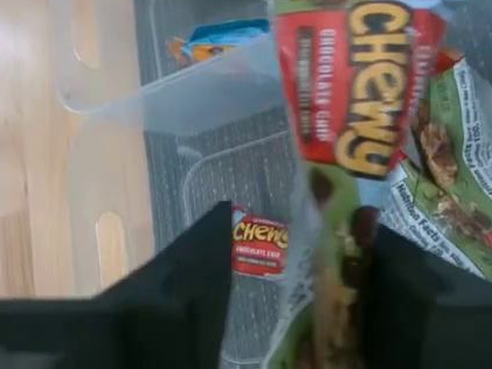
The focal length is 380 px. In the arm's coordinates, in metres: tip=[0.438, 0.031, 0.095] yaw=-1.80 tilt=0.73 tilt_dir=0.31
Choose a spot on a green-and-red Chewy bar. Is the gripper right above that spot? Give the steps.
Green-and-red Chewy bar: pixel (345, 124)
Spot straight below the gripper: (346, 235)
Error right in the image ≈ 0.024 m
Error up in the image ≈ 0.014 m
Image right, in the arm's axes = (cos(yaw), sin(yaw)) = (cos(-1.80), sin(-1.80)) = (-0.227, -0.974)
Image up, in the arm's axes = (-sin(yaw), cos(yaw)) = (0.974, -0.227)
Move = error right * image right + error up * image up = 0.024 * (-0.227, -0.974) + 0.014 * (0.974, -0.227) = (0.008, -0.027) m
Goal = tip + move = (0.438, 0.031) + (0.008, -0.027) = (0.446, 0.004) m
Length of the move = sqrt(0.008^2 + (-0.027)^2) = 0.028 m
Lined up (within 0.02 m)? 0.028 >= 0.02, so no
